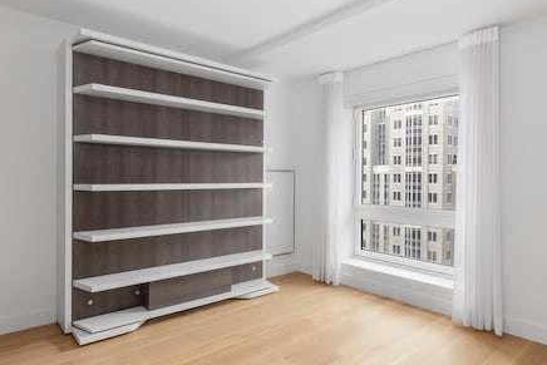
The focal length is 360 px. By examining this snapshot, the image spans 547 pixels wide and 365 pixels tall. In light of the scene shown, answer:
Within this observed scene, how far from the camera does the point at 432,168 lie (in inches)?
131

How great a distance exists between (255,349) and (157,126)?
78.2 inches

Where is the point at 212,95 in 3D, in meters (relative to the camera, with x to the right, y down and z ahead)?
(-0.58, -0.83, 3.55)

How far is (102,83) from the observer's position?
294 cm

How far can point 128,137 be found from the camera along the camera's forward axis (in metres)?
2.90

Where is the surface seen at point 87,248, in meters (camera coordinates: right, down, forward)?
(-1.41, 0.51, 2.84)

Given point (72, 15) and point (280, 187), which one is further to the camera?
point (280, 187)

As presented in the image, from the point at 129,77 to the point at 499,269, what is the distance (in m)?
3.27

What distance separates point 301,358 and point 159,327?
1172 millimetres

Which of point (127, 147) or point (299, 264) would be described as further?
point (299, 264)

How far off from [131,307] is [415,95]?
313cm

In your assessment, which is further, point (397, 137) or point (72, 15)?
point (397, 137)

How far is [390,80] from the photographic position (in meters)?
3.52

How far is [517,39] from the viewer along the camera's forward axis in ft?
8.61

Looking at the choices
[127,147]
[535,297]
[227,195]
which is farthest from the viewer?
[227,195]

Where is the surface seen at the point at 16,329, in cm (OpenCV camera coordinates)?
(-189, 109, 276)

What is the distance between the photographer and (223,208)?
3660 mm

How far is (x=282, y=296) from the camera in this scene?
3545 mm

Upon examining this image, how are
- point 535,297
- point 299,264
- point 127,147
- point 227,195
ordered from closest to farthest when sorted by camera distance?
point 535,297 < point 127,147 < point 227,195 < point 299,264

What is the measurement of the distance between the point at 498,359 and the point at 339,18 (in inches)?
102

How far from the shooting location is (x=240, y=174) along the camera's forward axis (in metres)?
3.77

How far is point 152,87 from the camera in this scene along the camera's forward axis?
125 inches

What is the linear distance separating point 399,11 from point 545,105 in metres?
1.22
